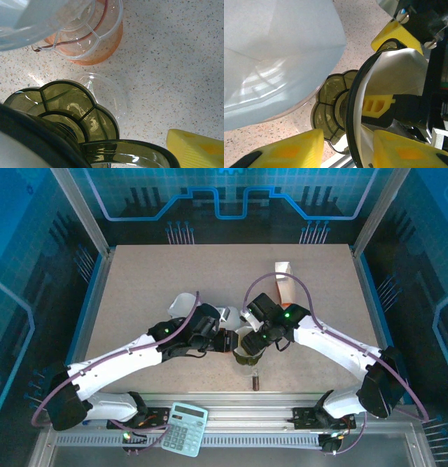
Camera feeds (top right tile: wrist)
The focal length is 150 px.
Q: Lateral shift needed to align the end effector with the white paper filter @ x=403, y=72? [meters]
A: Right 0.046 m
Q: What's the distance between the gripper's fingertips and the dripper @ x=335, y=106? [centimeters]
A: Roughly 7.2 cm
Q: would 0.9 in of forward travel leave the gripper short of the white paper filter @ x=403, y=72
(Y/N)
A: Y
